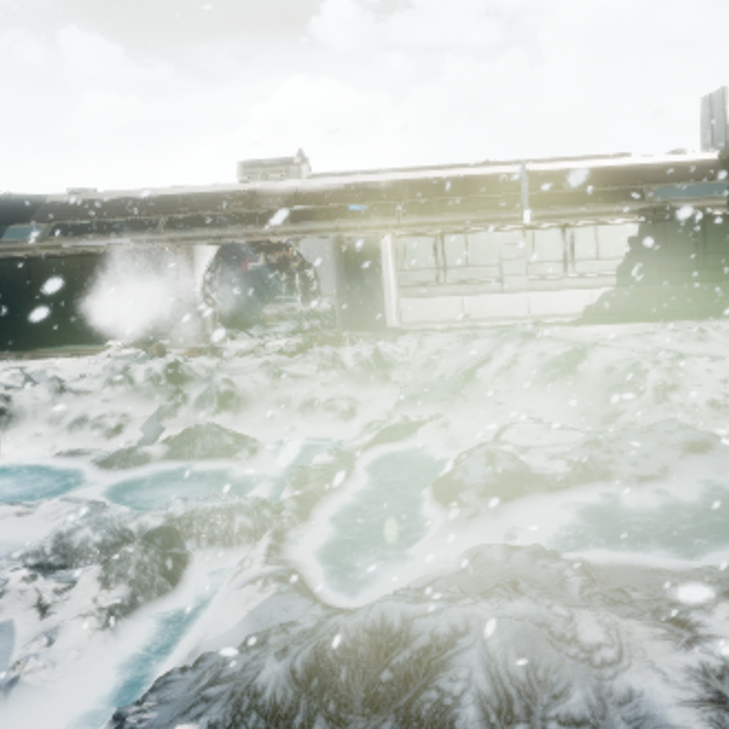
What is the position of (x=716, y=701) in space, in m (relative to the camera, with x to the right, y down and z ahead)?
(2.34, 2.18, 4.74)

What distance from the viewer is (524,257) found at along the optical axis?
1897cm

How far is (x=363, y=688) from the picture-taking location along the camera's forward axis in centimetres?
570

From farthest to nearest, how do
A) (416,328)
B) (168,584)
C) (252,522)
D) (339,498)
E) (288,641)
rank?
(416,328)
(339,498)
(252,522)
(168,584)
(288,641)

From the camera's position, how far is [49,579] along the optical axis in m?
10.0

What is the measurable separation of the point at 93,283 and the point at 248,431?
8.87m

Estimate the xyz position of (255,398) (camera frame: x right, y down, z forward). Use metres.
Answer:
(-2.30, 0.62, 16.81)

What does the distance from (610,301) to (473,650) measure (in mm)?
15023

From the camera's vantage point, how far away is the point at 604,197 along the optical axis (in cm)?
2447

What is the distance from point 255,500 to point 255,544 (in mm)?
800

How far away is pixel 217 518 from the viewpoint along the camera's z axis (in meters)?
11.2

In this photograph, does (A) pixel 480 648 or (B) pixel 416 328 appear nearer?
(A) pixel 480 648

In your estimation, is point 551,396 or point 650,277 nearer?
point 551,396

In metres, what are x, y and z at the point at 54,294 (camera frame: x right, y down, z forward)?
(-8.80, -2.25, 22.33)

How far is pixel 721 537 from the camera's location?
31.7 feet

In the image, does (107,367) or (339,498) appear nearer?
(339,498)

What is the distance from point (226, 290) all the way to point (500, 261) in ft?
49.2

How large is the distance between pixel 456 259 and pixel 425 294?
133cm

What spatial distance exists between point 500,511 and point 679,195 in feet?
40.1

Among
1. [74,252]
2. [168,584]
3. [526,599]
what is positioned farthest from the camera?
[74,252]

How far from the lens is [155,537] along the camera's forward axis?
11.0 m

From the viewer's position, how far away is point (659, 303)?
18.4 meters

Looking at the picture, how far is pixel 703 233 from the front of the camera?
17.7 m
